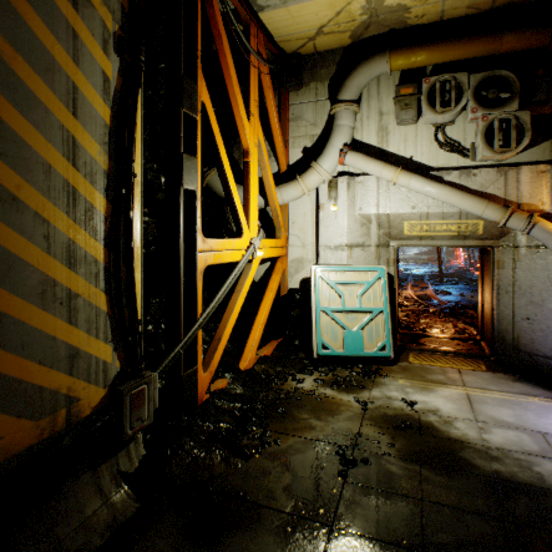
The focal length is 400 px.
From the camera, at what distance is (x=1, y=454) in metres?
2.94

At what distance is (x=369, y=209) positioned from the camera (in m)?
9.11

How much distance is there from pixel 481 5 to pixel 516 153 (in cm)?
296

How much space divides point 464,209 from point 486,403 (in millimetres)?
3610

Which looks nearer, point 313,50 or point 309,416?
point 309,416

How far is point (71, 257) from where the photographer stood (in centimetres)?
344

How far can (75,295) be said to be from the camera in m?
3.52

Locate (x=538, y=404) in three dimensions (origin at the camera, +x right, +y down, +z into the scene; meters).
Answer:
(4.12, 1.98, 7.10)

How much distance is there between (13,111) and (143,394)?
306 cm

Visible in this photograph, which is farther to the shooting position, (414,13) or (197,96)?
(414,13)

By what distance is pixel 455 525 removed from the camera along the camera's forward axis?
4.11m

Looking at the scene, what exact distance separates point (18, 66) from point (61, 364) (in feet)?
8.23

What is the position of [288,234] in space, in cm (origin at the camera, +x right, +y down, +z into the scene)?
(27, -107, 1004)

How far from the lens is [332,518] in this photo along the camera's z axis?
4.07 m

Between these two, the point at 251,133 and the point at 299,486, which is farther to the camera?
the point at 251,133

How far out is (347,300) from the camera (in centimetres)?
891

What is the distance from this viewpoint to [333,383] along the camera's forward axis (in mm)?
7660

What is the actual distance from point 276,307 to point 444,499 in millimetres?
6024

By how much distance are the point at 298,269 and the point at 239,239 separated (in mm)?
3174

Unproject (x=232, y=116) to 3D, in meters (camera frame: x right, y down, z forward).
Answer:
(-1.06, -3.84, 9.17)

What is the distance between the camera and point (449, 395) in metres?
7.30

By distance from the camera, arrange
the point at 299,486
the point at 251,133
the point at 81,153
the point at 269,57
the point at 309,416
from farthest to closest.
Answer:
the point at 269,57
the point at 251,133
the point at 309,416
the point at 299,486
the point at 81,153

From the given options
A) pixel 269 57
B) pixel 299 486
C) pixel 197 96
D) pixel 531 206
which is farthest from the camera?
pixel 269 57
